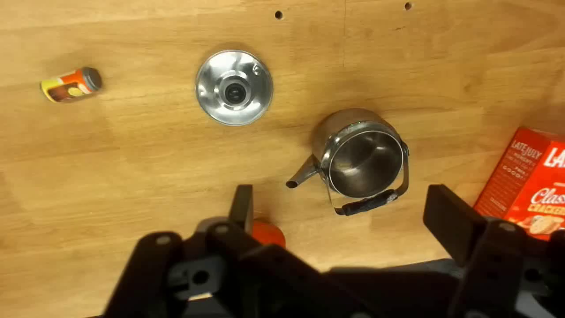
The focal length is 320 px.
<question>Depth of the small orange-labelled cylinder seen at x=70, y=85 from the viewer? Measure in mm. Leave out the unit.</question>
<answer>356</answer>
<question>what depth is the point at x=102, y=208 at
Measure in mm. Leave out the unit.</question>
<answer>464</answer>
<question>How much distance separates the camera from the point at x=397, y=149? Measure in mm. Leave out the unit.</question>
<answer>419</answer>
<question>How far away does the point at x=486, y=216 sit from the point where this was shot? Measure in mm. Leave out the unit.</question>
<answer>545</answer>
